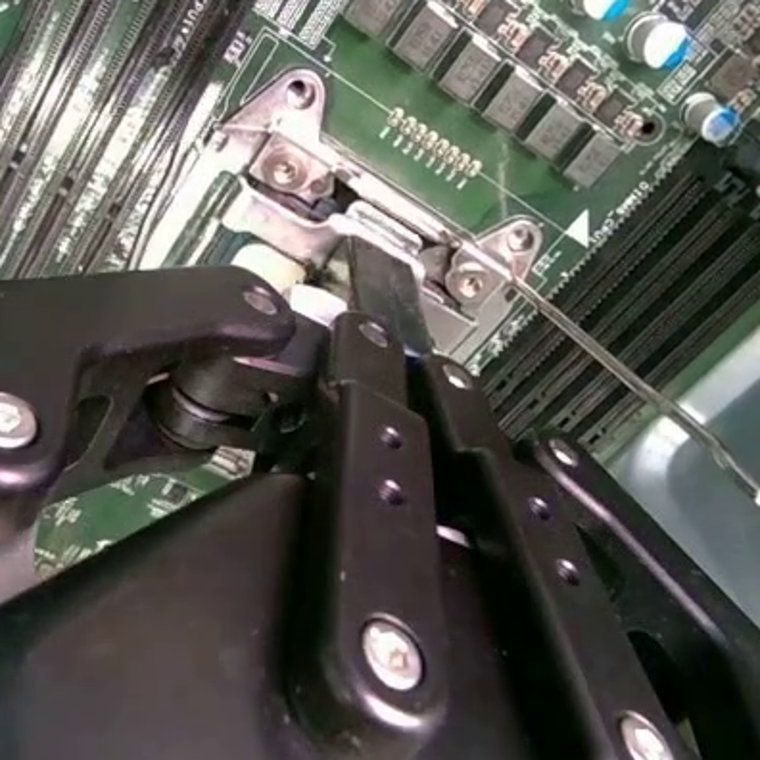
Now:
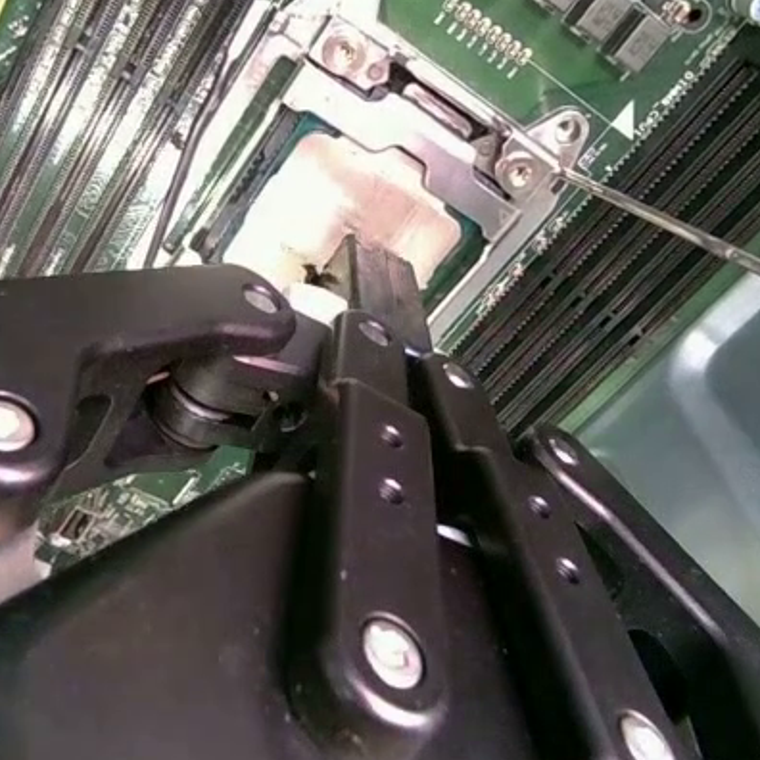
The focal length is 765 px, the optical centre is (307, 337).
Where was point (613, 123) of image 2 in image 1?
[567, 231]
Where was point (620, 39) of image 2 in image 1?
[572, 154]
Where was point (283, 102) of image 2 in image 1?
[221, 222]
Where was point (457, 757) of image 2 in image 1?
on the gripper
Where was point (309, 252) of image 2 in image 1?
hidden
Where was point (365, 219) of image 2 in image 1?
hidden
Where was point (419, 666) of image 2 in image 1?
on the gripper
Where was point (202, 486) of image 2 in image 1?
hidden
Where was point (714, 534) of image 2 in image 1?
hidden
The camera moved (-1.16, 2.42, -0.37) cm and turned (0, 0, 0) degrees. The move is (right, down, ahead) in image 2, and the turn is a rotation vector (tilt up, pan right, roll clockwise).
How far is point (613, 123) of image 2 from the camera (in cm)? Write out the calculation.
In image 1: (567, 231)
Lens distortion: small
Without the rotation = (567, 231) rotated by (0, 0, 0) degrees = (567, 231)
Disparity in y = 231 - 123 = 108 px
Pixels from centre = 231 - 337 = -106 px
Depth = (focal length * move down - pixels from centre * move ahead) / disparity = (765 * 2.42 - (-106) * (-0.37)) / 108 = (1851.3 - 39.22) / 108 = 1812.08 / 108 = 16.8 cm
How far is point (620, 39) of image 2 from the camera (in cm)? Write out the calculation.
In image 1: (572, 154)
Lens distortion: small
Without the rotation = (572, 154) rotated by (0, 0, 0) degrees = (572, 154)
Disparity in y = 154 - 39 = 115 px
Pixels from centre = 154 - 337 = -183 px
Depth = (focal length * move down - pixels from centre * move ahead) / disparity = (765 * 2.42 - (-183) * (-0.37)) / 115 = (1851.3 - 67.71) / 115 = 1783.59 / 115 = 15.5 cm
